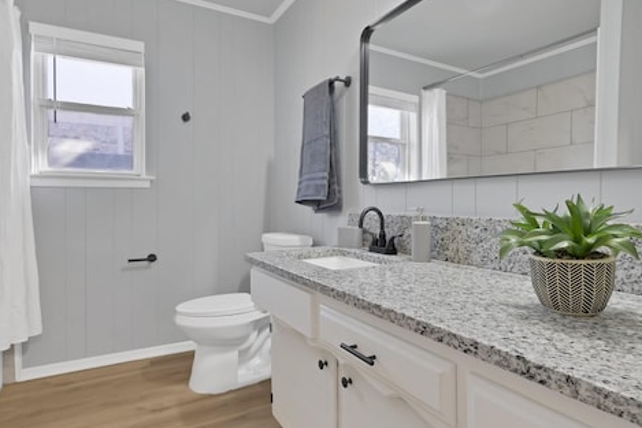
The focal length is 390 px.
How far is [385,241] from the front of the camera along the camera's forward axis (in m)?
1.67

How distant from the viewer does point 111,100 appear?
2518mm

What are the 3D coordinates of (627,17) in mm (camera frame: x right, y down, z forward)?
(779, -501, 969)

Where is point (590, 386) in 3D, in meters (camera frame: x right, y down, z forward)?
(0.33, 0.21, 0.46)

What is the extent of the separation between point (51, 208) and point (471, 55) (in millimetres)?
2429

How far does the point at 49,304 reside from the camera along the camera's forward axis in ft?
7.72

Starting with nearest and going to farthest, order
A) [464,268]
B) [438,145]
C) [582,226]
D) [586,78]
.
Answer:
[582,226] → [586,78] → [464,268] → [438,145]

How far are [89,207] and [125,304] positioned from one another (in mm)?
664

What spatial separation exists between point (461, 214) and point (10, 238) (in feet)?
7.28

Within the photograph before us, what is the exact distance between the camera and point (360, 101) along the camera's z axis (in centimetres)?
193

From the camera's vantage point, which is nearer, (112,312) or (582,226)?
(582,226)

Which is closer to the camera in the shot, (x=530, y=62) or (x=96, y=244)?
(x=530, y=62)

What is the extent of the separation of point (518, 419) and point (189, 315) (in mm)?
1794

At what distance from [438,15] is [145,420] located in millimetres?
2235

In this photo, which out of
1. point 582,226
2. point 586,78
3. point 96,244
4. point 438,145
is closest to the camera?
point 582,226

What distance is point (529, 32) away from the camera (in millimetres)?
1211

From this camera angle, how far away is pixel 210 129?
9.16ft

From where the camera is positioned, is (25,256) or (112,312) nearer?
(25,256)

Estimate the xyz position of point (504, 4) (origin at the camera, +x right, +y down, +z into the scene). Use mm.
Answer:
(617, -704, 1288)

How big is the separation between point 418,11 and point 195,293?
7.33 ft

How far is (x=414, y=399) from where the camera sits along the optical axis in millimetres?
803

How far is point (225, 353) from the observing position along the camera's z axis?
7.09 feet

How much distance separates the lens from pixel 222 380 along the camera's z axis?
6.99ft
